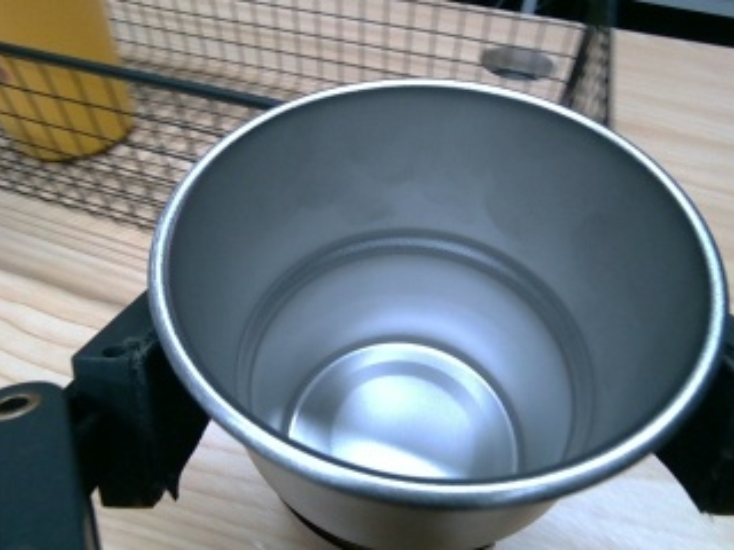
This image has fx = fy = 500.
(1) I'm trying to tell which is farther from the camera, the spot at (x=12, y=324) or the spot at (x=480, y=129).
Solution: spot at (x=12, y=324)
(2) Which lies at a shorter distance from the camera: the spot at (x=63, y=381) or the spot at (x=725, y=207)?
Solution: spot at (x=63, y=381)
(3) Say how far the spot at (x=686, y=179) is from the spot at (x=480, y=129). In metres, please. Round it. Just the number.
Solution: 0.21
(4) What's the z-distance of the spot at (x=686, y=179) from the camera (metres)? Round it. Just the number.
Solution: 0.25
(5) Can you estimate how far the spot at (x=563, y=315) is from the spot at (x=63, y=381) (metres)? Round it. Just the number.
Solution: 0.16
